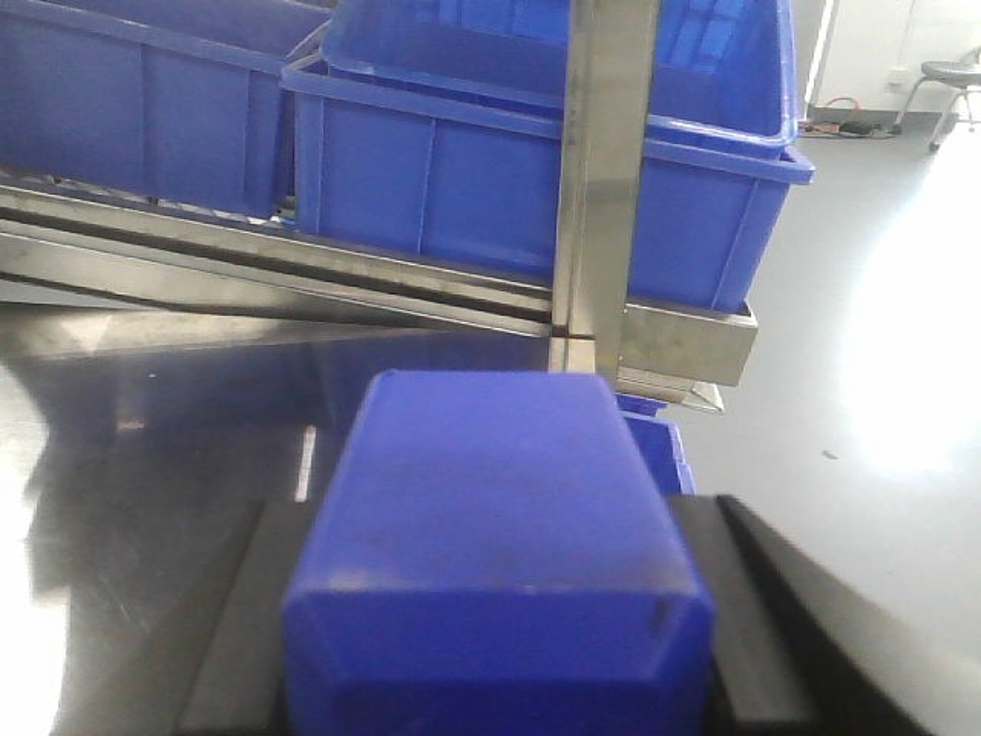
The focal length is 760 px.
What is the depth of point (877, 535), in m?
1.553
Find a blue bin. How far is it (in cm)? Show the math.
Position in the image: (495, 578)
Opposite edges: (302, 554), (687, 554)
Apparent span = 687 - 302 = 385 px
Real span: about 3.8 cm
Distance = focal length * real span / apparent span = 760 * 3.8 / 385 = 7.5 cm
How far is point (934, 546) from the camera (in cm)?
152.6
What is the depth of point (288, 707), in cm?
7.3
